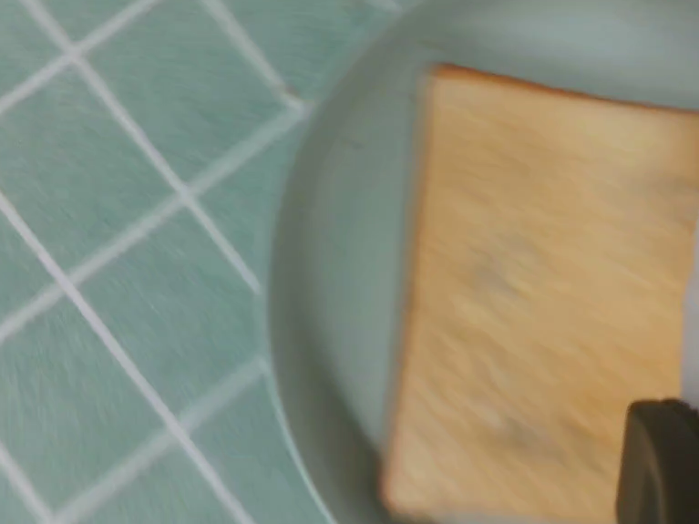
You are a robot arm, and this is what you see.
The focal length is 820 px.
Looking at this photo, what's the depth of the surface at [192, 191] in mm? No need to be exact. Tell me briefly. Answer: Somewhere near 239 mm.
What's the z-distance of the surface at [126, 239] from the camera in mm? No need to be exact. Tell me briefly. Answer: The camera is 237 mm from the surface at [126, 239].
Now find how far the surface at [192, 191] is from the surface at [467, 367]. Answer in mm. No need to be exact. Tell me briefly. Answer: Estimated: 93 mm.
